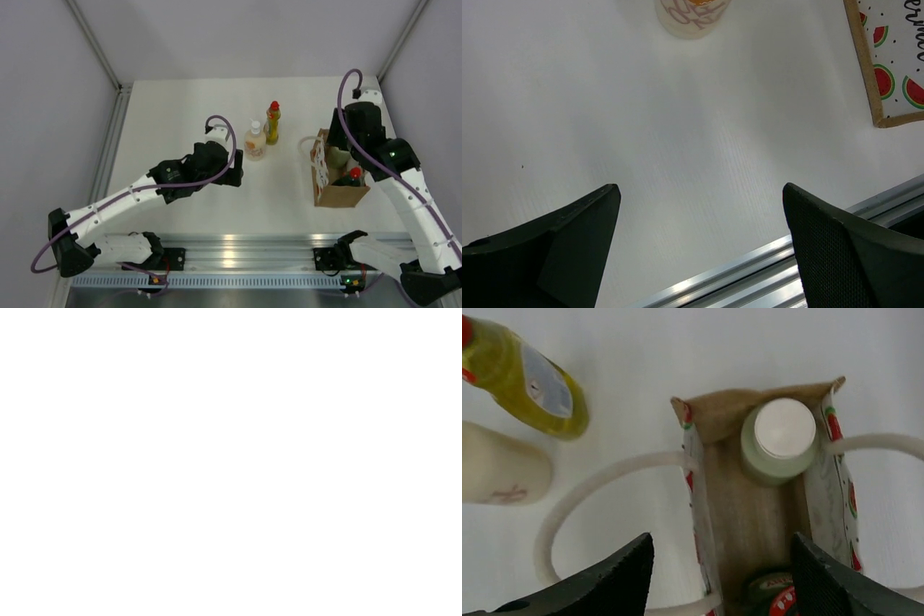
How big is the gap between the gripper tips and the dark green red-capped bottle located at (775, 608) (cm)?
13

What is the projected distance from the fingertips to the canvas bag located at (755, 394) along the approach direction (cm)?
15

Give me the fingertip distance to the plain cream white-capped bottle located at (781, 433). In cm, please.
14

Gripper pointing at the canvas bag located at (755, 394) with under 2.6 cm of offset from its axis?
nope

